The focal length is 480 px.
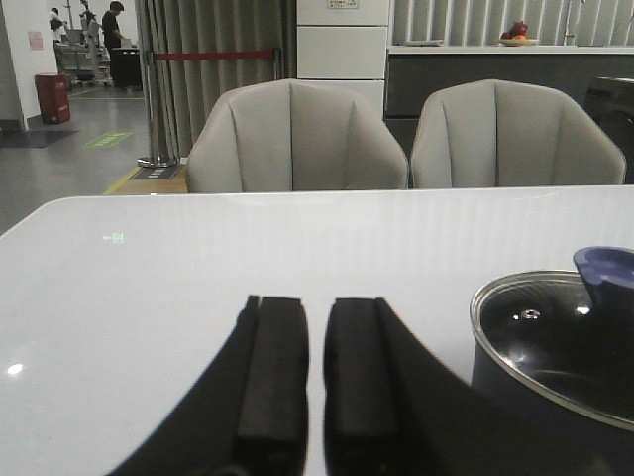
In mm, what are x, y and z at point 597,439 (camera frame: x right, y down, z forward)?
(141, 113, 246)

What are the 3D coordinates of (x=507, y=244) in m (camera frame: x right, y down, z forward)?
(0.257, 0.038, 0.661)

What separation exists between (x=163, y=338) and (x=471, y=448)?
0.430 meters

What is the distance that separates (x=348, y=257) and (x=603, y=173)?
0.769 m

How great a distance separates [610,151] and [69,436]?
3.749ft

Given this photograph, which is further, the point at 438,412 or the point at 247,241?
the point at 247,241

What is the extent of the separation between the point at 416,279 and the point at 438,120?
0.660 m

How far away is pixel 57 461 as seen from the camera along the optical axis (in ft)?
1.066

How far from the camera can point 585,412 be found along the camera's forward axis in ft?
0.806

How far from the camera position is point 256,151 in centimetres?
110.5

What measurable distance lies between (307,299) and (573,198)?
567 mm

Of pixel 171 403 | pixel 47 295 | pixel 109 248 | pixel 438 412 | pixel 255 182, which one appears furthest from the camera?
pixel 255 182

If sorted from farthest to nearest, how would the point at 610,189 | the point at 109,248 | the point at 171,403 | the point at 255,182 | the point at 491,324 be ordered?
the point at 255,182 → the point at 610,189 → the point at 109,248 → the point at 171,403 → the point at 491,324

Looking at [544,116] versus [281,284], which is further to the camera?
[544,116]

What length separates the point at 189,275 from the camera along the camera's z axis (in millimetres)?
574

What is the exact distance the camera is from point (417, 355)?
9.1 cm

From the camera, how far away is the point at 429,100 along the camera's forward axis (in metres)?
1.178

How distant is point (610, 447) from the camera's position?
24.4 cm

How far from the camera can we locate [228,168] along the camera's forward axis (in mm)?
1061

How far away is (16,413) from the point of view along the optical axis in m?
0.365

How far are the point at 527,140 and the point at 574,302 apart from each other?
881mm

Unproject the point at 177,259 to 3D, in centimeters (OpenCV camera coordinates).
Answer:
(-17.6, 5.5, 61.3)

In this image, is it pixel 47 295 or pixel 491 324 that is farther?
pixel 47 295
